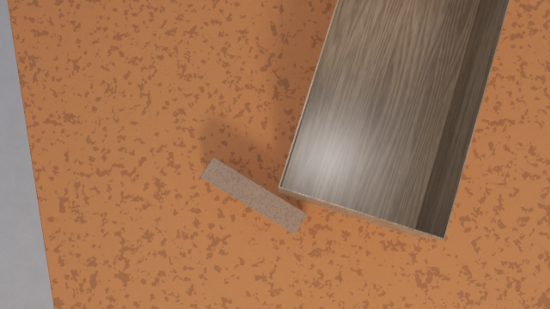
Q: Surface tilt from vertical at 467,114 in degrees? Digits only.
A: 0
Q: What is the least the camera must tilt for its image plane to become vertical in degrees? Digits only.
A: 83
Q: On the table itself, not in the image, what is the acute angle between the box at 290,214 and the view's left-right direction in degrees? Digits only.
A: 31
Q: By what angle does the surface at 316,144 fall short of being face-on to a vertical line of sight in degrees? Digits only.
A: 0
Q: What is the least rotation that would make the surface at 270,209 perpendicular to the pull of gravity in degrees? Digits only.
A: 0
